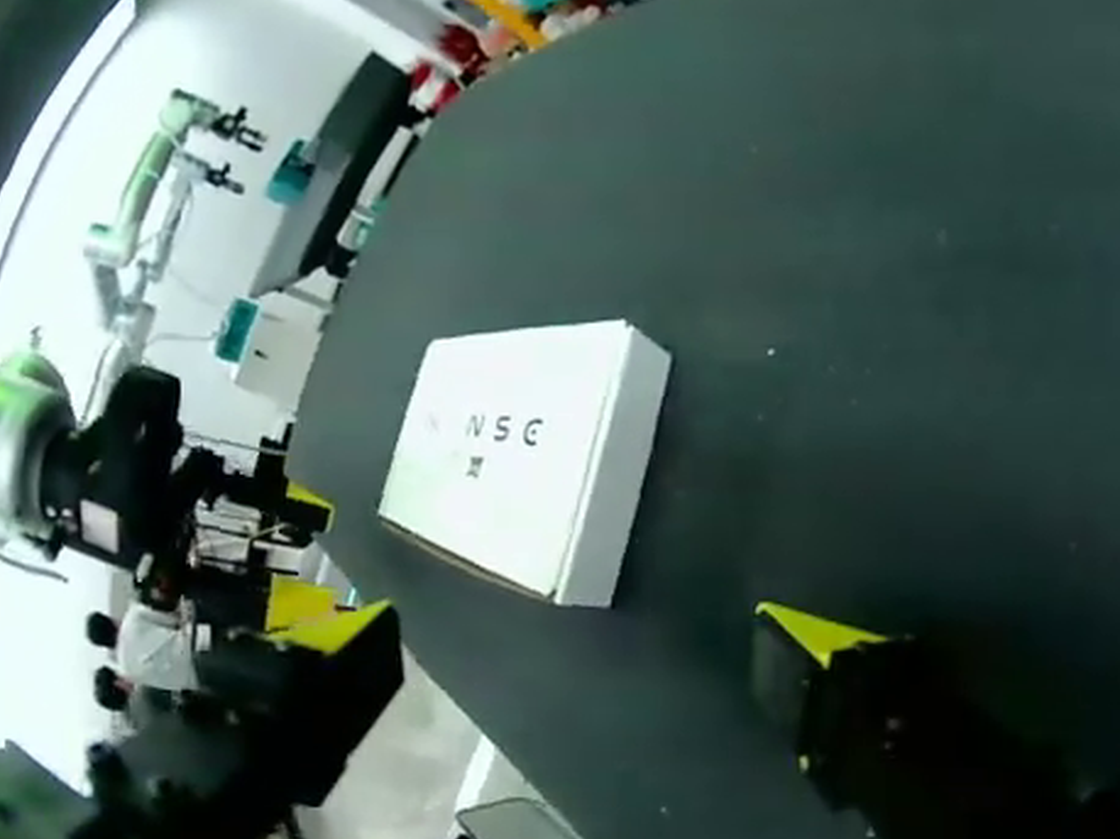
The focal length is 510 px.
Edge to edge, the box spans 15 cm.
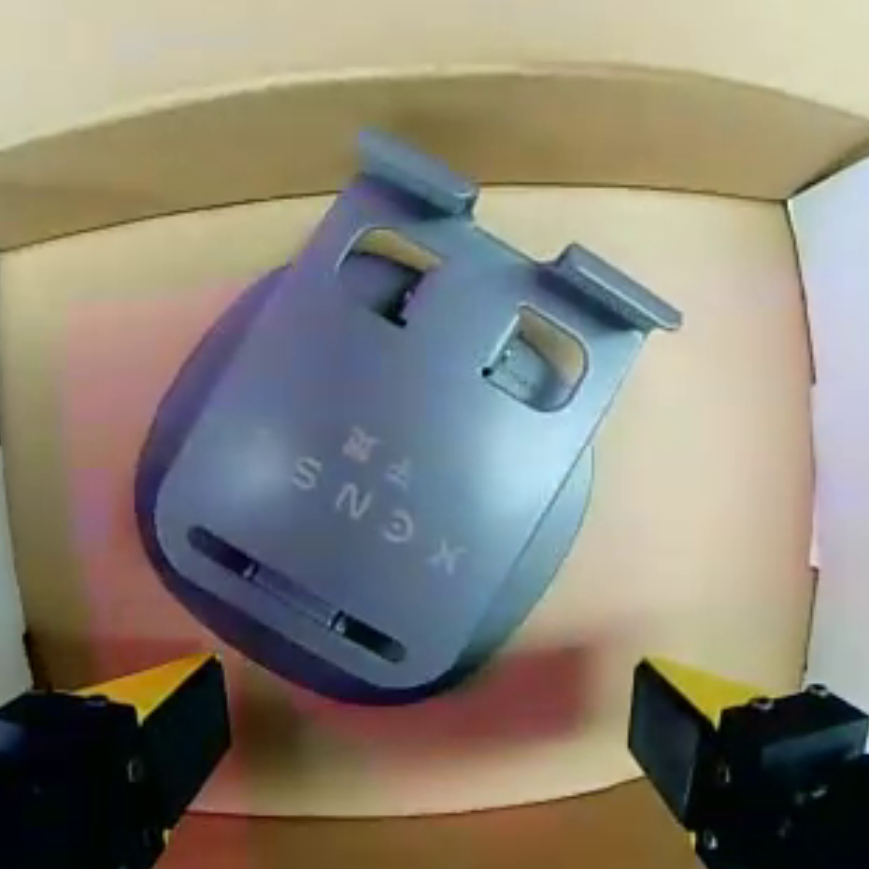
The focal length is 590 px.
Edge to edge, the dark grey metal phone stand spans 8 cm.
